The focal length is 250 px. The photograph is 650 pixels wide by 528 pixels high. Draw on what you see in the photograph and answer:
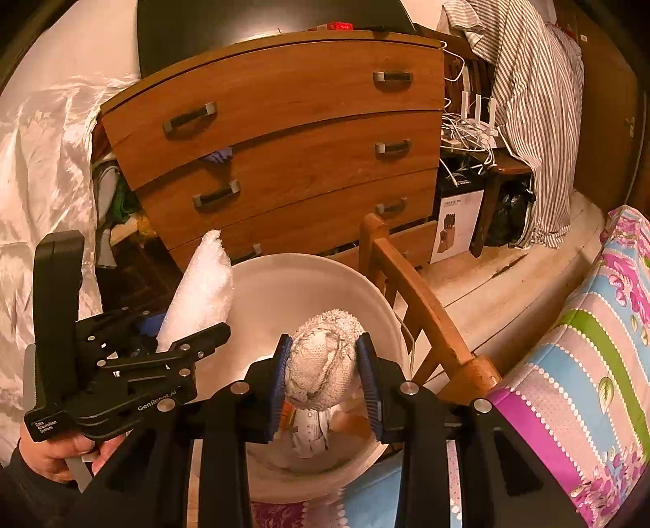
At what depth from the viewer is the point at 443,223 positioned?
2.575 feet

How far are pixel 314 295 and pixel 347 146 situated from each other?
38.1 centimetres

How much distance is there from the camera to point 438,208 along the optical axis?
73.5 cm

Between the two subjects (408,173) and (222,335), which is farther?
(408,173)

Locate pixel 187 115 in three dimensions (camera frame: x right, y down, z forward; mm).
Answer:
(-245, -286, 318)

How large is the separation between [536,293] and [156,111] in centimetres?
130.0

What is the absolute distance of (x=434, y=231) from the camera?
77.9cm

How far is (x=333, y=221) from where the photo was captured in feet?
2.08

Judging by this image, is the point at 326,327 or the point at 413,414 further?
the point at 326,327

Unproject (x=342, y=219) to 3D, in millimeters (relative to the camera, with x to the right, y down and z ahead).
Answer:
(40, -155, 639)

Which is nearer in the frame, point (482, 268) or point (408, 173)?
point (408, 173)

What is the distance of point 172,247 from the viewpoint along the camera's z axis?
51.0 centimetres

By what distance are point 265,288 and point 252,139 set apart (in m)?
0.32

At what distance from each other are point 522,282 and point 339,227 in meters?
0.81

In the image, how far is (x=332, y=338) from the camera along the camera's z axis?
0.12 m

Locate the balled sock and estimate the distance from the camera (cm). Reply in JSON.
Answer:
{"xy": [323, 366], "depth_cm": 11.0}

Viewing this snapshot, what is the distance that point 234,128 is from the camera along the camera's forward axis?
383 millimetres

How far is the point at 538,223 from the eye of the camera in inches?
32.92
